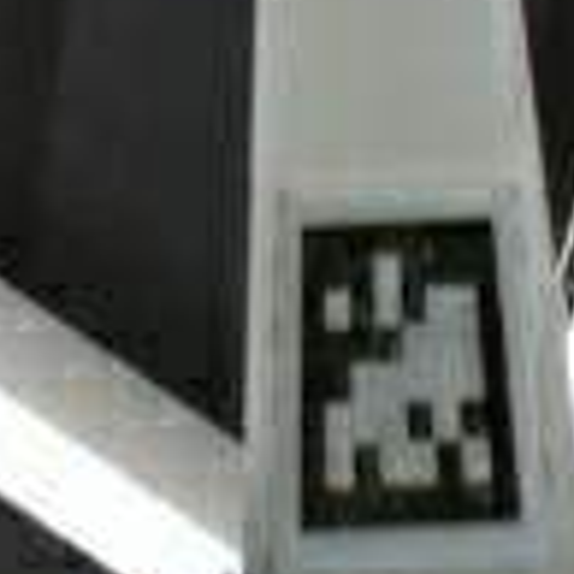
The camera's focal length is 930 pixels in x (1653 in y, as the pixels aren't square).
What's the camera's distance to pixel column 227, row 458?
30.0 cm
In the actual world, pixel column 79, row 494 is how far from pixel column 133, row 50?
7.5 cm
Checking: how far is pixel column 133, row 32 from pixel column 103, row 541?
8.6 cm
What's the distance between pixel column 180, row 26 and pixel column 227, row 458?
7.9 cm
quick q: pixel column 180, row 26 under 16 cm from the cam? Yes or no?
no
What is the distance between the camera and pixel column 121, row 476?
28.1 cm
Pixel column 79, row 494 closer than 17 cm to the lens? Yes or no?
no
Tell me how far into the scene pixel column 133, row 32 sits, measured from the camera.
27.9 cm
